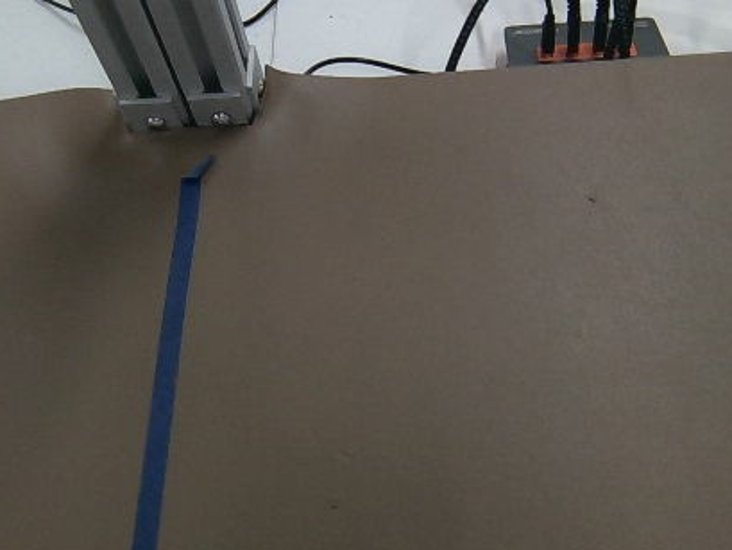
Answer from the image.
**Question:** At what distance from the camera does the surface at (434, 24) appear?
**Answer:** Approximately 0.574 m.

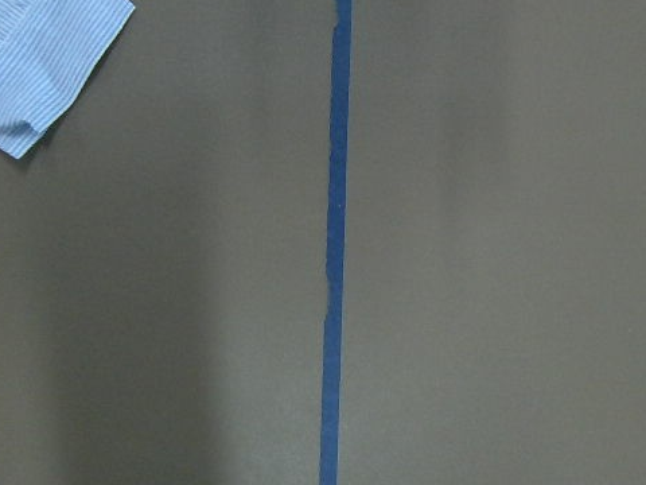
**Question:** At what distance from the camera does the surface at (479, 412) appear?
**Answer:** Approximately 0.356 m.

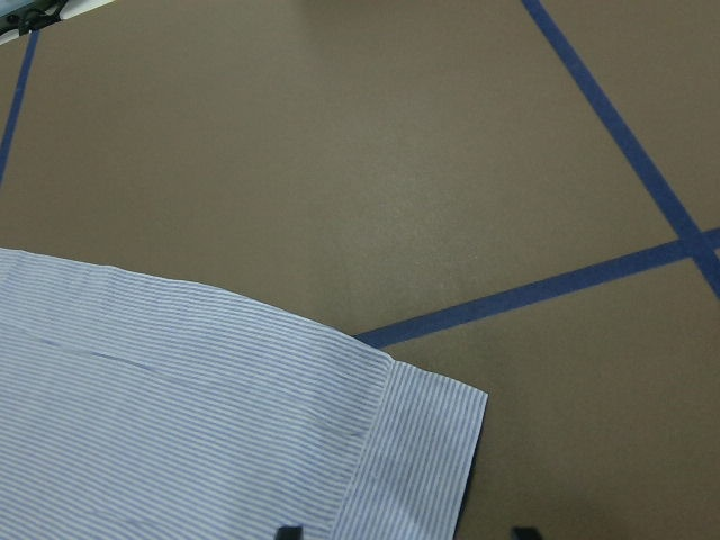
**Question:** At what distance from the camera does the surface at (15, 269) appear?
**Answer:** Approximately 0.328 m.

